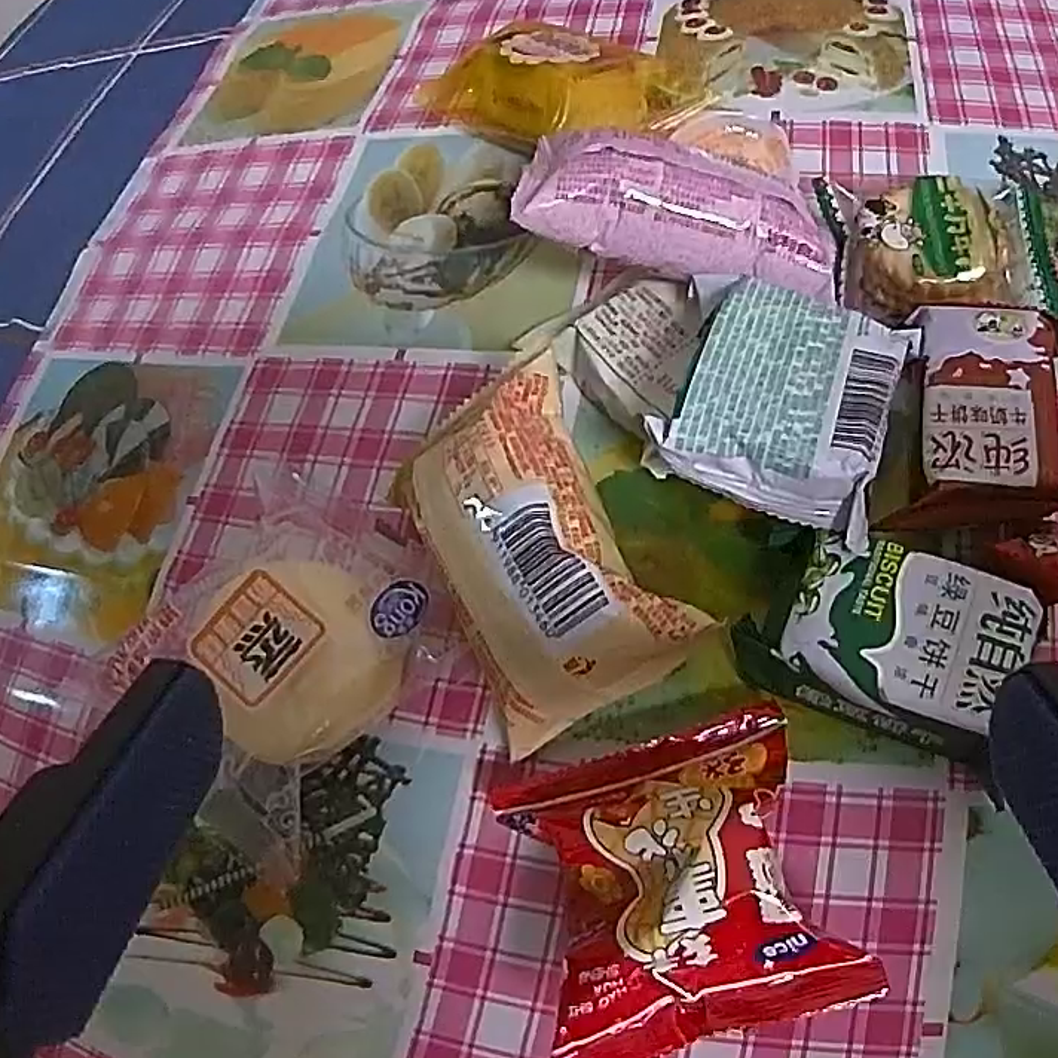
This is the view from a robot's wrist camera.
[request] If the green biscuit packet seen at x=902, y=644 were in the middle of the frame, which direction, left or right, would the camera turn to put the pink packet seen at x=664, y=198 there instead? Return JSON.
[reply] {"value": "left"}
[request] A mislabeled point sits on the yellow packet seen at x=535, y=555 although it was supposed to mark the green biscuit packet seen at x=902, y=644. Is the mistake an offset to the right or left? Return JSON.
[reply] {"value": "left"}
